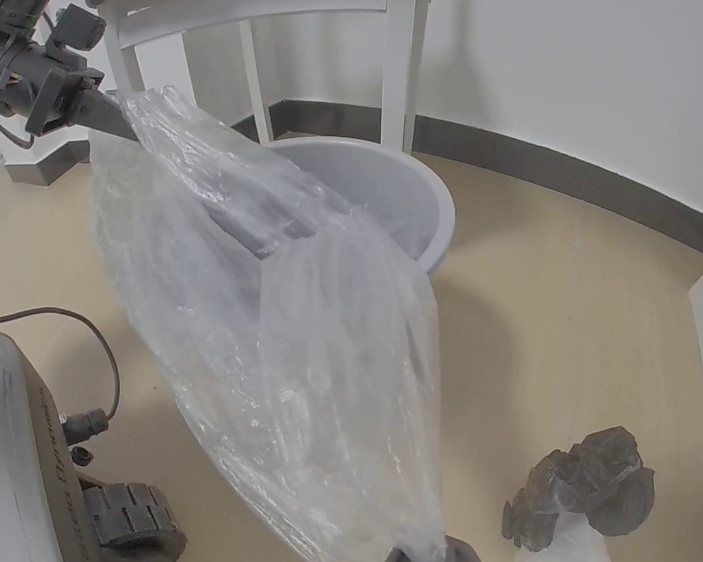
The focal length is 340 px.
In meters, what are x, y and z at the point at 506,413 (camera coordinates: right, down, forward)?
(0.182, 0.153, 0.347)

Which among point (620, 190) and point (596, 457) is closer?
point (596, 457)

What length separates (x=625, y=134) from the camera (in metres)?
0.559

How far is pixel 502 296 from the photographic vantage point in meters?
0.482

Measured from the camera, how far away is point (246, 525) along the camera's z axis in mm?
289

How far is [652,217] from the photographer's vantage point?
606 mm

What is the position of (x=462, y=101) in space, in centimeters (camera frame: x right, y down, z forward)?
(22.6, -41.6, 71.7)

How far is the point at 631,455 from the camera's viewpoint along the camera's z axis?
169 mm

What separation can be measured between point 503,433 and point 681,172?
2.332ft

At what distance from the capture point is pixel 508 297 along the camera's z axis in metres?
0.481

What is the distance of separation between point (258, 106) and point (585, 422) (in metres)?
0.864

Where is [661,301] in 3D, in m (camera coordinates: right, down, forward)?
(0.561, 0.005, 0.459)

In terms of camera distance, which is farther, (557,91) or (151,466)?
(557,91)

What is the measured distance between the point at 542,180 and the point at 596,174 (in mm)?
125

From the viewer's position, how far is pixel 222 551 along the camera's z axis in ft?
0.890

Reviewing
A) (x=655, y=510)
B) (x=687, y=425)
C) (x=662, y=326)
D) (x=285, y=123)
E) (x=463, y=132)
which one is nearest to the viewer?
(x=655, y=510)

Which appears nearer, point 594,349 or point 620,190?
point 594,349

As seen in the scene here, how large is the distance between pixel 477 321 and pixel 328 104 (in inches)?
27.89

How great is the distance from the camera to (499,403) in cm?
35.8

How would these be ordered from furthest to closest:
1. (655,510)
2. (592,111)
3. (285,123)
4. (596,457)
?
1. (285,123)
2. (592,111)
3. (655,510)
4. (596,457)

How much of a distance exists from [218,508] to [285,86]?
959mm

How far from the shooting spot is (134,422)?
386mm

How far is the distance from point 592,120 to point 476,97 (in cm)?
25.4
